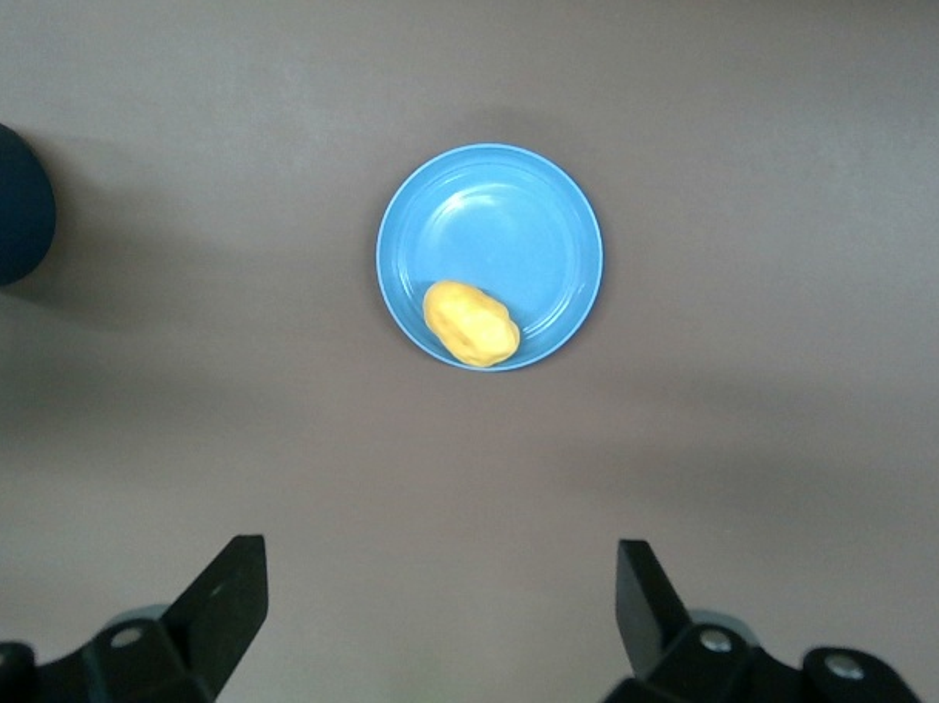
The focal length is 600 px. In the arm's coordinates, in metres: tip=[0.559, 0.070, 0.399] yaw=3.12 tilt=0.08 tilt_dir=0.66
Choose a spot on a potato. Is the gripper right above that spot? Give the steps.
Potato: at (471, 324)
Going straight down, the gripper lands at: (494, 338)
Offset right in the picture ~ -0.020 m
Offset up in the picture ~ 0.012 m
Picture right, in the arm's axes = (cos(yaw), sin(yaw)) = (cos(3.12), sin(3.12)) = (-1.000, 0.022)
Picture up, in the arm's axes = (-sin(yaw), cos(yaw)) = (-0.022, -1.000)
Move = offset right * picture right + offset up * picture up = -0.020 * (-1.000, 0.022) + 0.012 * (-0.022, -1.000) = (0.020, -0.012) m
Goal = tip + move = (0.559, 0.070) + (0.020, -0.012) = (0.579, 0.058) m
Distance to move = sqrt(0.020**2 + (-0.012)**2) = 0.023 m
Lined up (within 0.02 m)? 0.023 >= 0.02, so no
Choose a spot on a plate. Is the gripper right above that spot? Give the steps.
Plate: at (498, 218)
Going straight down, the gripper lands at: (494, 338)
Offset right in the picture ~ 0.002 m
Offset up in the picture ~ 0.101 m
Picture right, in the arm's axes = (cos(yaw), sin(yaw)) = (cos(3.12), sin(3.12)) = (-1.000, 0.022)
Picture up, in the arm's axes = (-sin(yaw), cos(yaw)) = (-0.022, -1.000)
Move = offset right * picture right + offset up * picture up = 0.002 * (-1.000, 0.022) + 0.101 * (-0.022, -1.000) = (-0.004, -0.101) m
Goal = tip + move = (0.559, 0.070) + (-0.004, -0.101) = (0.555, -0.031) m
Distance to move = sqrt((-0.004)**2 + (-0.101)**2) = 0.101 m
Lined up (within 0.02 m)? 0.101 >= 0.02, so no
